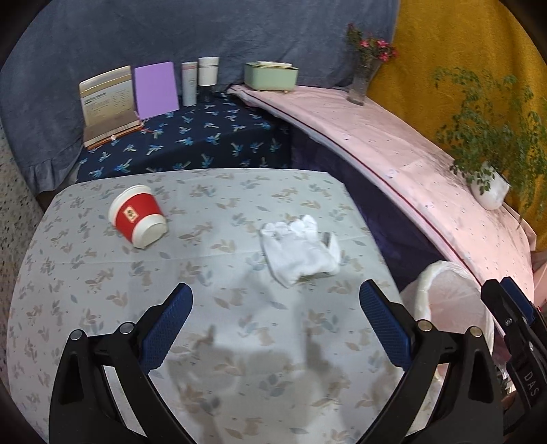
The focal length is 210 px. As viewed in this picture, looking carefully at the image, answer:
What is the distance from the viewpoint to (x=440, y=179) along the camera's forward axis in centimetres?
47.9

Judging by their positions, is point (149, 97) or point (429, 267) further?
point (149, 97)

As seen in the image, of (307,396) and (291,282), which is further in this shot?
(291,282)

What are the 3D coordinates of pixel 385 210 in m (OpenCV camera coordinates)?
(0.330, -0.033, 0.560)

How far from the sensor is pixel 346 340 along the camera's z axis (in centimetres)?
20.8

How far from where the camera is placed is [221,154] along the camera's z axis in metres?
0.600

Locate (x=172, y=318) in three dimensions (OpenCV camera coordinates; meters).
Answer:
(-0.048, 0.045, 0.083)

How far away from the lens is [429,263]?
46.3 cm

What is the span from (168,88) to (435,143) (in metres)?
1.209

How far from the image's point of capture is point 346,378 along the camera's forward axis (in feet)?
0.580

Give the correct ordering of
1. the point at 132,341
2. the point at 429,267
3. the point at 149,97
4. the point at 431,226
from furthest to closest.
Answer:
1. the point at 149,97
2. the point at 431,226
3. the point at 429,267
4. the point at 132,341

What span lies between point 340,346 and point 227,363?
0.127m

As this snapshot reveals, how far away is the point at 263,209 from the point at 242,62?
30.33 inches

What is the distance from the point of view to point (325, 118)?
59.9 centimetres

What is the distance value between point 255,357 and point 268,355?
0.048 feet

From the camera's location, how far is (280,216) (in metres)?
0.325

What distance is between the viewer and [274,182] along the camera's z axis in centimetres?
38.1

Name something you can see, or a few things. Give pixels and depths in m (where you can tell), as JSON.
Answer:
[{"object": "bin", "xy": [451, 307]}, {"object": "white glove", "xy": [301, 248], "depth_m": 0.261}, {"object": "pink-covered shelf", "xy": [393, 143], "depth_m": 0.574}, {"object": "leaf-print table", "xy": [239, 324], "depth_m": 0.210}, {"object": "flower vase", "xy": [362, 79], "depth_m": 0.794}, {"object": "dark blue patterned table", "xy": [191, 140], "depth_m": 0.518}]
